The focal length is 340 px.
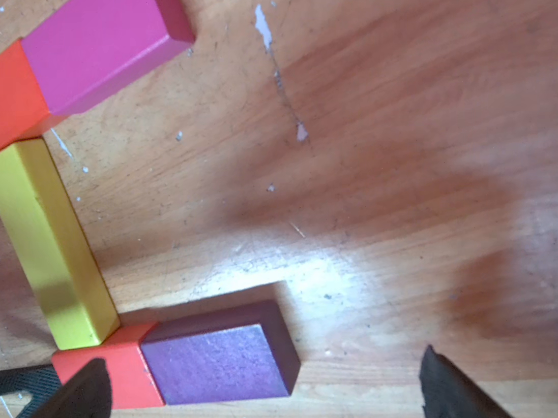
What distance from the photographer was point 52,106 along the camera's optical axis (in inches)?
4.74

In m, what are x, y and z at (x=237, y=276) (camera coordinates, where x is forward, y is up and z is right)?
(0.133, -0.024, -0.016)

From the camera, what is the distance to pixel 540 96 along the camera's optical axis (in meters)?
0.086

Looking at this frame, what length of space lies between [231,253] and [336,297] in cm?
4.1

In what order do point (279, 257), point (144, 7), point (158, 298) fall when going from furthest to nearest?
point (158, 298) > point (279, 257) > point (144, 7)

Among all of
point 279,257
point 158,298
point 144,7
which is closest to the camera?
point 144,7

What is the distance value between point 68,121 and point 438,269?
0.149 meters

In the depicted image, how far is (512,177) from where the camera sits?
94 millimetres

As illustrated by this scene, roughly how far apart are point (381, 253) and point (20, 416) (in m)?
0.223

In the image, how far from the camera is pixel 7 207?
0.146m

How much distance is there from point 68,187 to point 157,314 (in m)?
0.066

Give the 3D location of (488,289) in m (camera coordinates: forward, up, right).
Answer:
(0.105, -0.022, 0.061)

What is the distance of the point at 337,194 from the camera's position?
0.363 feet

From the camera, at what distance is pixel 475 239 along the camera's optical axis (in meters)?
0.102

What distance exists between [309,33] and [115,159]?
0.090m

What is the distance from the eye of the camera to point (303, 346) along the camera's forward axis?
13.3 cm

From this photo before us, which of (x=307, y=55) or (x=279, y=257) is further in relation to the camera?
(x=279, y=257)

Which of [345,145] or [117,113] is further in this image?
[117,113]

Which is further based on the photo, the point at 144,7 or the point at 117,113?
the point at 117,113

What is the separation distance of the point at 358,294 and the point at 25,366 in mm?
206

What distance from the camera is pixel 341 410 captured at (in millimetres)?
136

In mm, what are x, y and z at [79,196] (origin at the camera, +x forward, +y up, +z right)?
(149, 5, -89)

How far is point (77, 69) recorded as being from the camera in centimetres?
11.2
